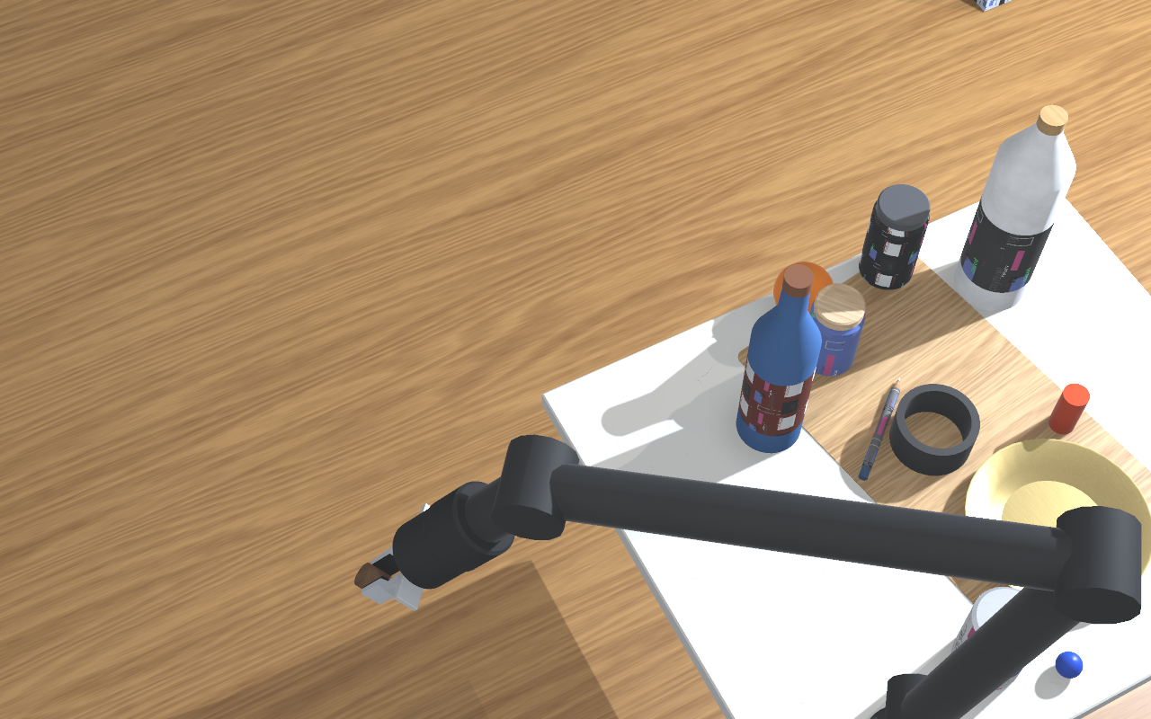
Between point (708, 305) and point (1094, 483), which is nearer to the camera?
point (1094, 483)

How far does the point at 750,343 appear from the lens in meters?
1.668

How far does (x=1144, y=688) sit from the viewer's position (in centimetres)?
242.1

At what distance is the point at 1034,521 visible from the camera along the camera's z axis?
1.747 metres

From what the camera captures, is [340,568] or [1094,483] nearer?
[1094,483]

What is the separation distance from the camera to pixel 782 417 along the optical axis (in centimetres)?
173.1

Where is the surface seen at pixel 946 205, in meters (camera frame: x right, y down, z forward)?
(0.701, -0.292, 2.931)

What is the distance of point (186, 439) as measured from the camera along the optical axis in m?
2.664

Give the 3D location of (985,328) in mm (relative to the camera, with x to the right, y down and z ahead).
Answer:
(501, -38, 1892)

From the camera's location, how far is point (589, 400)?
6.037 ft

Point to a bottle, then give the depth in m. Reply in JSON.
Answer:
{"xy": [1016, 213], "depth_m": 1.747}

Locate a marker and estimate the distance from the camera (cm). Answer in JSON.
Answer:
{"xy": [879, 431], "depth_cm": 180.2}

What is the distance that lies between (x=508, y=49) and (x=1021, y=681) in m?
1.885

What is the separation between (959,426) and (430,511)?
0.715 metres

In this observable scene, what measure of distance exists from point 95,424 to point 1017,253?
1621mm

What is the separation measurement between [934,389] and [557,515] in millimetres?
653

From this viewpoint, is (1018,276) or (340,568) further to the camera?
(340,568)

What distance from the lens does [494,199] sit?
9.649ft

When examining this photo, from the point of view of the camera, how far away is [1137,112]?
3.053 meters
